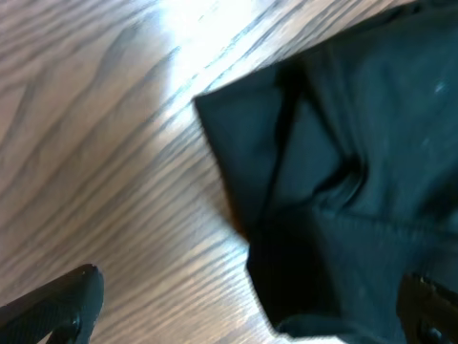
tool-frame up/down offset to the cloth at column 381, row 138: 26 mm up
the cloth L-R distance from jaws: 57 mm to the right
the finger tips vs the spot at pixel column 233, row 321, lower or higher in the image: higher
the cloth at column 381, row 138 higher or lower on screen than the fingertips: higher
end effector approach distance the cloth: 57 mm
